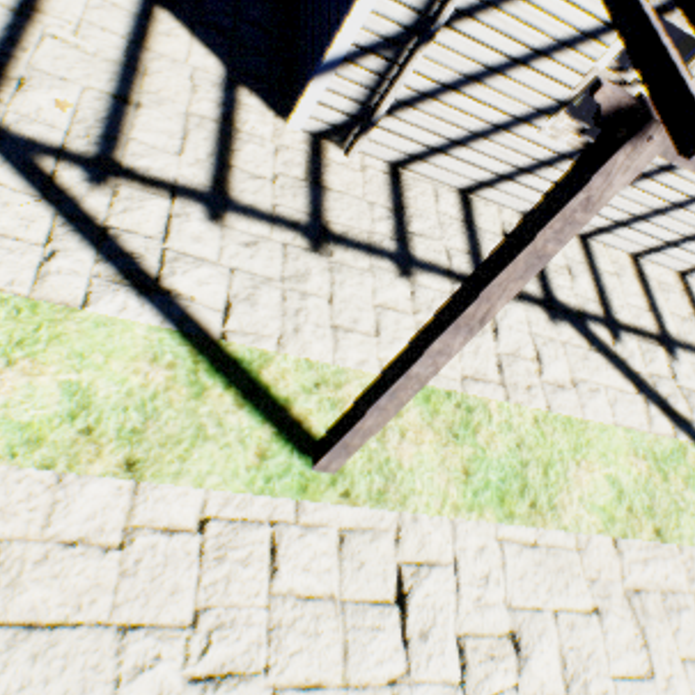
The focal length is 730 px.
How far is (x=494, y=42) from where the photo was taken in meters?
5.74

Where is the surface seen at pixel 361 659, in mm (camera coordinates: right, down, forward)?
(116, 1638, 4276)

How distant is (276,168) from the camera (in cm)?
609

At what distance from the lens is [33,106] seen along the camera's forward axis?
530cm

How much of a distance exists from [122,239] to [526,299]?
3526 mm

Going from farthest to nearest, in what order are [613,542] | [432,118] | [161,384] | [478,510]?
[432,118] > [613,542] > [478,510] > [161,384]

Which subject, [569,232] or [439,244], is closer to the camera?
[569,232]

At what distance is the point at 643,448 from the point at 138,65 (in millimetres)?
5327

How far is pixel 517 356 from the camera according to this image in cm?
618

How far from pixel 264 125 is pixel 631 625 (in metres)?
4.84

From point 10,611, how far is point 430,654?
7.08 feet

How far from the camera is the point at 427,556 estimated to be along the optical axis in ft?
15.7

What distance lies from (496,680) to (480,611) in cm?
38

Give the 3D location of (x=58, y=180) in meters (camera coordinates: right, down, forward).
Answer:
(-1.86, -1.14, 5.07)

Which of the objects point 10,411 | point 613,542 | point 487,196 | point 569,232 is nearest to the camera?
point 569,232

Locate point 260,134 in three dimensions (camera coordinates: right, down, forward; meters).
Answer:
(-0.72, -1.84, 6.23)

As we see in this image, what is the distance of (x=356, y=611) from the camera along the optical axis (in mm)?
4406

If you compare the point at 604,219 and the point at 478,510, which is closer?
the point at 478,510

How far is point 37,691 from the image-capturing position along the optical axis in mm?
3623

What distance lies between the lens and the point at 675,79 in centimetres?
250

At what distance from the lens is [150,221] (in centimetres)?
522

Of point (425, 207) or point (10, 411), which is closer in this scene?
point (10, 411)

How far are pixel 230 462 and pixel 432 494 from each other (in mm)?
1367
